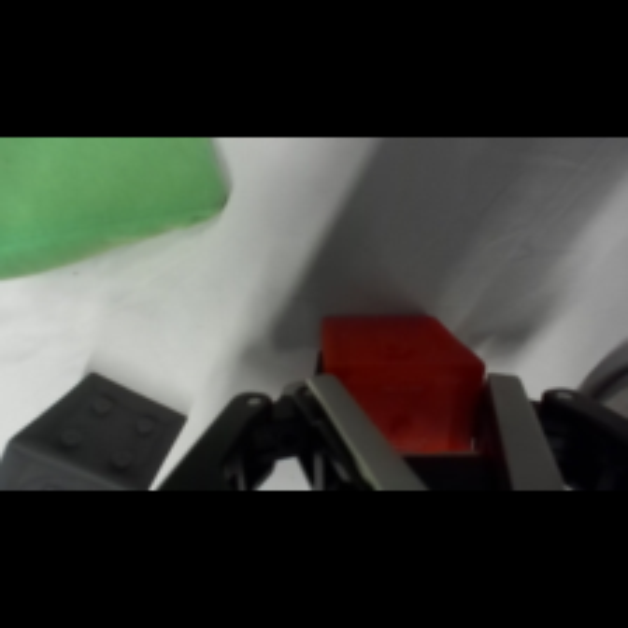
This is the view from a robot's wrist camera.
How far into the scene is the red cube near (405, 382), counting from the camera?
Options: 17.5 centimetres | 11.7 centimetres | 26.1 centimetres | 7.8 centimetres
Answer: 11.7 centimetres
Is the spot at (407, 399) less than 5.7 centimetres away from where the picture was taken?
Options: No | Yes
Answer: No
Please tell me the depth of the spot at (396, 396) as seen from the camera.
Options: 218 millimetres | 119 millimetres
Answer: 119 millimetres
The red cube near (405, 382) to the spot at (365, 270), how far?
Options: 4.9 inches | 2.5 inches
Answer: 2.5 inches
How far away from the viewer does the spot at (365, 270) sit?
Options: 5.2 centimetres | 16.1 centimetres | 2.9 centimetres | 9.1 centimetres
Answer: 16.1 centimetres
